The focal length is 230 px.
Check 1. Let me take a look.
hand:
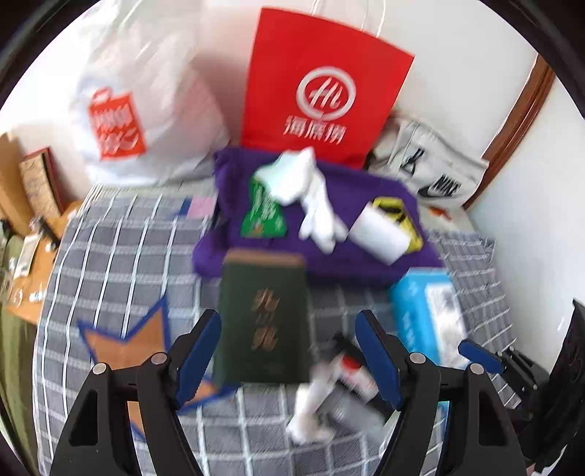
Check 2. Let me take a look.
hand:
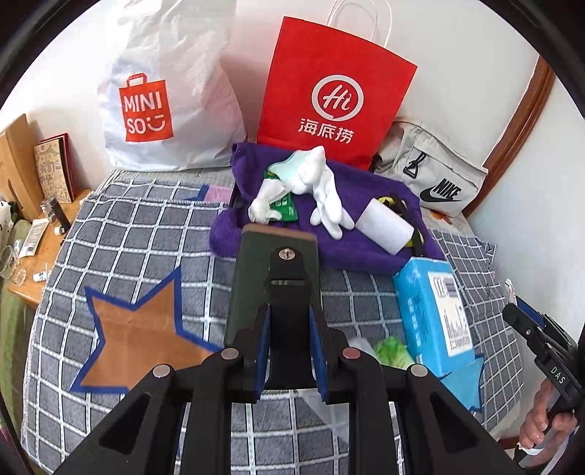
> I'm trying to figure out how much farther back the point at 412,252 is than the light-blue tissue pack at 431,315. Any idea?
Roughly 12.9 centimetres.
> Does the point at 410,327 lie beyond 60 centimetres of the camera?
Nope.
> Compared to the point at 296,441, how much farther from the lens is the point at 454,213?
Roughly 31.6 centimetres.
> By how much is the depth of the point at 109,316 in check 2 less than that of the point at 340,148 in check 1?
16.8 centimetres.
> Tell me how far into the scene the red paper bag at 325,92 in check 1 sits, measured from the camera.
Roughly 25.7 centimetres.
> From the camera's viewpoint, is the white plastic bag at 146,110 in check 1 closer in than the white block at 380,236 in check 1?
Yep.
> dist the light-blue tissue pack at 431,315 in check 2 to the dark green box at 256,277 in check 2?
Roughly 20.5 centimetres.
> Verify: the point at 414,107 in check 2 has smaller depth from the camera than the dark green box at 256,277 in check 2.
Nope.
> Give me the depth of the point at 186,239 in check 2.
Roughly 26.1 centimetres.
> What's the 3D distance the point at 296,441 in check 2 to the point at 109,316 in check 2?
Roughly 23.2 centimetres.
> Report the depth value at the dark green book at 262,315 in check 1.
Roughly 17.9 centimetres.
